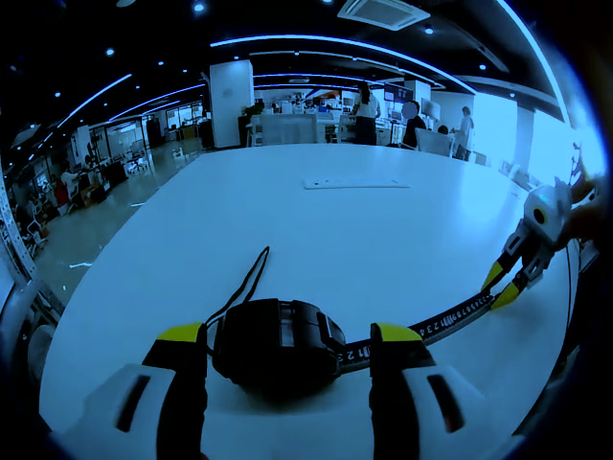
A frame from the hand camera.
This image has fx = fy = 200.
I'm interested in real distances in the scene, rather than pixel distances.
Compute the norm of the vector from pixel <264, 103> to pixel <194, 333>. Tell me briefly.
I'd say 6.816 m.
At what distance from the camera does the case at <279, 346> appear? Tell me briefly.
That's 0.094 m.
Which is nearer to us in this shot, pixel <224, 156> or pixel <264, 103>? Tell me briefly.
It looks like pixel <224, 156> is nearer.
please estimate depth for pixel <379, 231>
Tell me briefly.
Roughly 0.319 m from the viewpoint.
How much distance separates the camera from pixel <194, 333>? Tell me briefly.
The camera is 0.083 m from pixel <194, 333>.
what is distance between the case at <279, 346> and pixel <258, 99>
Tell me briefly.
It's about 6.909 m.
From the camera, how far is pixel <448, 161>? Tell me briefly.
Depth: 0.928 m.
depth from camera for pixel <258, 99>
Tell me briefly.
Pixel <258, 99> sits about 5.340 m away.
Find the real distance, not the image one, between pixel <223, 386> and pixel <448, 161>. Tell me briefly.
About 1.386 m, straight-line.
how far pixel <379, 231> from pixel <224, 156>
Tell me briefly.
Around 0.747 m, point to point.
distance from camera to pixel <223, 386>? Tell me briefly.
Depth: 0.131 m.
